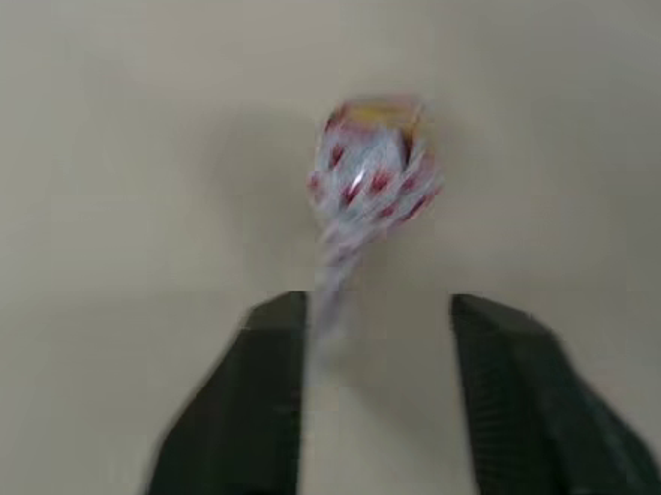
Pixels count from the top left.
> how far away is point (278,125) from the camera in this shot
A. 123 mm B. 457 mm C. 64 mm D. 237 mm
A
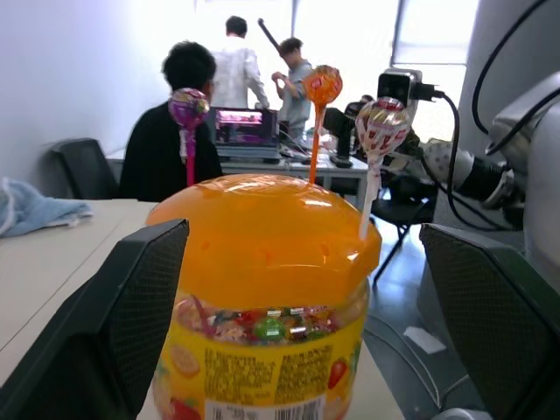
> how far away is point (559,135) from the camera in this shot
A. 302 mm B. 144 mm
A
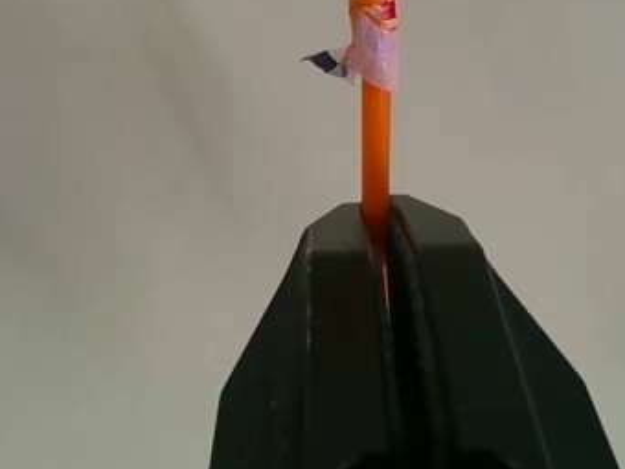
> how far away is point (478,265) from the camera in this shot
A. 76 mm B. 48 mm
A
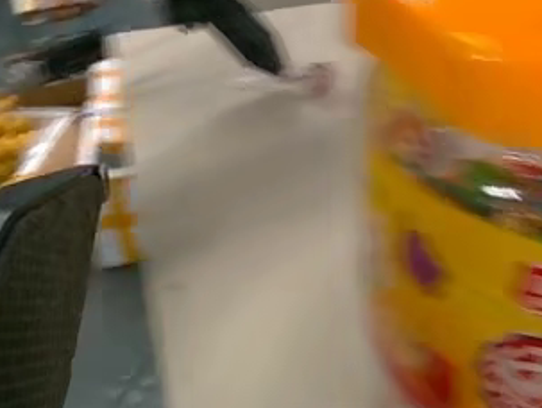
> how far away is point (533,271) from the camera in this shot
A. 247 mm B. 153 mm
B
